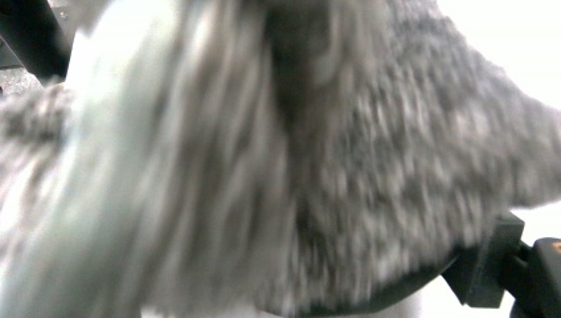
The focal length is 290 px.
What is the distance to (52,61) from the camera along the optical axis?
37.8 cm

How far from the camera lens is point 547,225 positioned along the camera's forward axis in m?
0.102

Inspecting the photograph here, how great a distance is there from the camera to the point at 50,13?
34.7cm

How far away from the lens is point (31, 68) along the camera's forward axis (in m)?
0.384

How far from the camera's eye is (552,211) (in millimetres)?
104

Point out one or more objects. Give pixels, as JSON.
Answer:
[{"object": "cloth", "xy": [318, 164]}]
